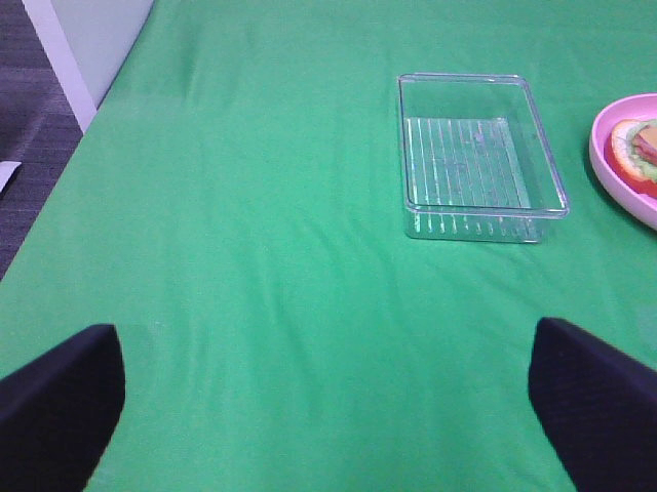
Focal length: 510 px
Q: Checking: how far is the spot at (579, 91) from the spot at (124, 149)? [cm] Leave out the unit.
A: 51.9
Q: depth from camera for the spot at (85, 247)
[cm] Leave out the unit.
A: 44.8
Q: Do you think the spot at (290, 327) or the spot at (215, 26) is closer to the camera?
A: spot at (290, 327)
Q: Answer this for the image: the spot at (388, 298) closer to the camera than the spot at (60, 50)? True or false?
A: true
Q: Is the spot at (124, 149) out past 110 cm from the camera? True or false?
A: false
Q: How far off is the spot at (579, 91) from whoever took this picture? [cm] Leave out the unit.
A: 60.2
